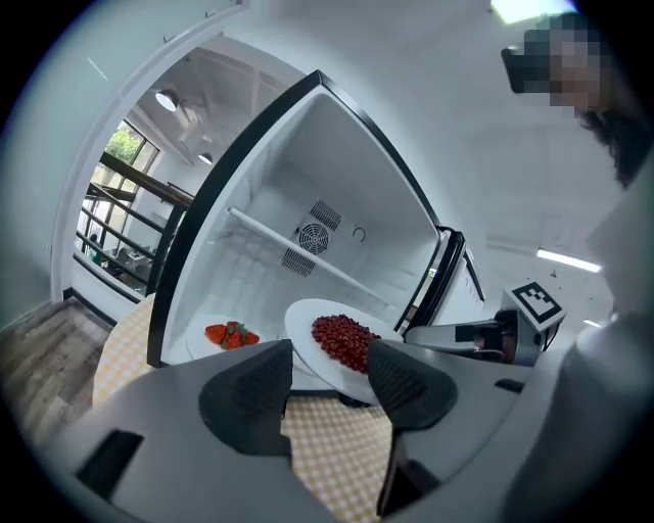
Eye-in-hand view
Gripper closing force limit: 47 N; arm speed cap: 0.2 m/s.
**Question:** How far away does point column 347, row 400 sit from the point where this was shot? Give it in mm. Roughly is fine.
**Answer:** approx. 296 millimeters

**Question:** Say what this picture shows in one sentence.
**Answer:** A wide-angle view from a gripper shows a plate of small red pieces at the opening of a small white-lined appliance that also holds a dish of red fruit.

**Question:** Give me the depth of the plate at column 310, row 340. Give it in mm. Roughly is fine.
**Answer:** approx. 111 millimeters

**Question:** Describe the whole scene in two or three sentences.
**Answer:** A gripper with two dark fingers is in front of a small open fridge-like box with a white interior, on a yellow and white checked cloth. A white plate of small dark red pieces is near the fingers, and another white dish inside holds red strawberry-like fruit. A person with a blurred face is at the upper right, and a railing and windows are visible through an opening on the left.

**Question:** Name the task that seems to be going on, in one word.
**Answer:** Loading

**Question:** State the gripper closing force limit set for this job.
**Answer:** The gripper closing force limit is 47 N.

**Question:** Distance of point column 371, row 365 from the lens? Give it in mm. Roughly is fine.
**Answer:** approx. 91 millimeters

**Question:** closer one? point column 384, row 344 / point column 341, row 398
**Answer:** point column 384, row 344

